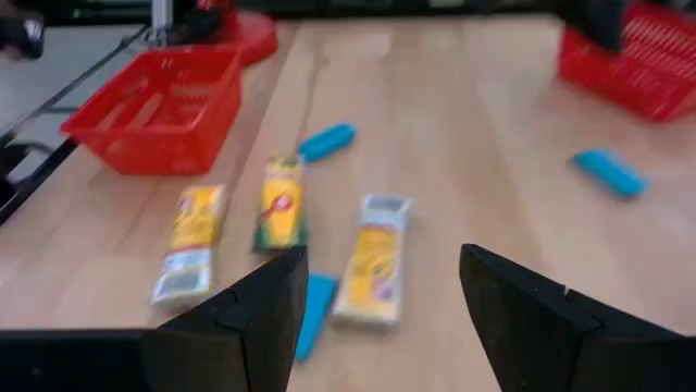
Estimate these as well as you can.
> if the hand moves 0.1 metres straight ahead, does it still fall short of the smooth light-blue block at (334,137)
yes
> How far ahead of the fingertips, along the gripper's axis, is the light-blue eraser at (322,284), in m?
0.095
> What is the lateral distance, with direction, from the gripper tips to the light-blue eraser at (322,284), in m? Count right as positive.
-0.028
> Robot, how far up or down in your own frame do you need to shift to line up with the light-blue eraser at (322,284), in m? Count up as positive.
-0.074
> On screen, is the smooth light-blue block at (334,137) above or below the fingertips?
above
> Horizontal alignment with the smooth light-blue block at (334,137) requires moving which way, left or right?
left
